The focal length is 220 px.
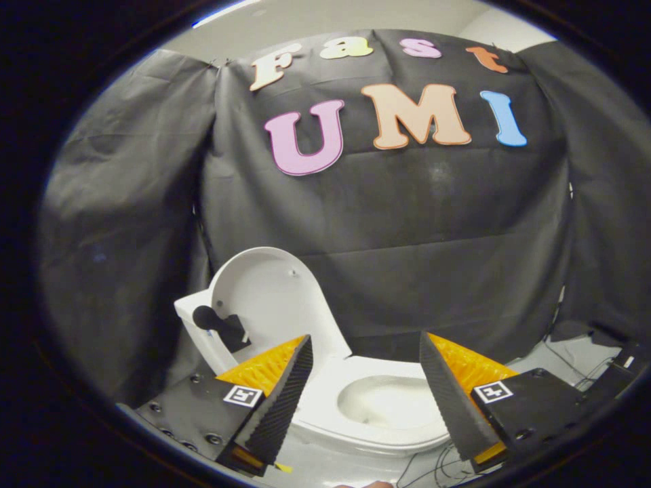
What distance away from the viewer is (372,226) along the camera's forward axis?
726 mm

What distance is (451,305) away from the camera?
0.687 m

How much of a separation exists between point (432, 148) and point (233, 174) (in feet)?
2.443

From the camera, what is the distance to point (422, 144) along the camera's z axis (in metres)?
0.627

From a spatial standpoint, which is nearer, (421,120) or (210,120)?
(421,120)

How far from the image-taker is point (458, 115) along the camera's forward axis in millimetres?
545

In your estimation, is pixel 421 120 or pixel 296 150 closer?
pixel 421 120

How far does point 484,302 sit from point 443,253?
0.950 feet

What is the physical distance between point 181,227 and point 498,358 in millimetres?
1399

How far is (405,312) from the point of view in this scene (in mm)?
725

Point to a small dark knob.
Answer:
(205, 317)

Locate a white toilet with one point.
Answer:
[378,407]

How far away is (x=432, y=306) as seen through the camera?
704mm

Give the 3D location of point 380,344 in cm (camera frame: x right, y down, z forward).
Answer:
(19.4, 44.4, 75.3)

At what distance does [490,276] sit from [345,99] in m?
0.921

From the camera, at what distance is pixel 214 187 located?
0.795 meters

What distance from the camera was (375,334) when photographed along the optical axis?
2.471 ft

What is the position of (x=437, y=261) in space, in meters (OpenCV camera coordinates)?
(0.383, 0.070, 0.692)
